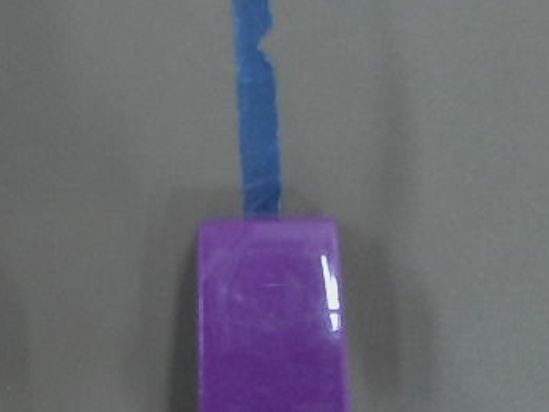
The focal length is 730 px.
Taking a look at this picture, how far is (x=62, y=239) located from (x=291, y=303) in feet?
0.209

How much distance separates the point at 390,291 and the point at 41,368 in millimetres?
90

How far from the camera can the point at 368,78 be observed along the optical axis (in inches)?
7.23

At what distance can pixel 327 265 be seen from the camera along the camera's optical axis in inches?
6.30

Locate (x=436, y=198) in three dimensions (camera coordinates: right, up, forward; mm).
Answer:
(41, 2, 187)

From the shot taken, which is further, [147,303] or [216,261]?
[147,303]

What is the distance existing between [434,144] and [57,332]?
0.106 meters

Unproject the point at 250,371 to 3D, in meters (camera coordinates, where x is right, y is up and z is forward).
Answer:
(-0.005, -0.035, 0.158)

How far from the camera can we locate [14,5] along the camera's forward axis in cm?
17.9

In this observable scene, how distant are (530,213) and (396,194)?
0.034 metres

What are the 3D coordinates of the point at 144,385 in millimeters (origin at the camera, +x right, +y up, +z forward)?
(-33, -45, 188)

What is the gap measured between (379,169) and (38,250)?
0.289ft

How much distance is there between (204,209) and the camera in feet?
0.606

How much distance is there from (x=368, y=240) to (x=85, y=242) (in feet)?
0.234

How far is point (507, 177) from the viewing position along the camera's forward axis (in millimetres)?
187

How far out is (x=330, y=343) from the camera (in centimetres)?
15.8

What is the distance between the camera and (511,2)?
183 mm

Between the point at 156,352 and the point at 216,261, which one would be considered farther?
the point at 156,352

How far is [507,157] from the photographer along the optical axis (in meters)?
0.186

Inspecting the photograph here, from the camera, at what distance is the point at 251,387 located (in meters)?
0.157

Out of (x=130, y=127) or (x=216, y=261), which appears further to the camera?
(x=130, y=127)
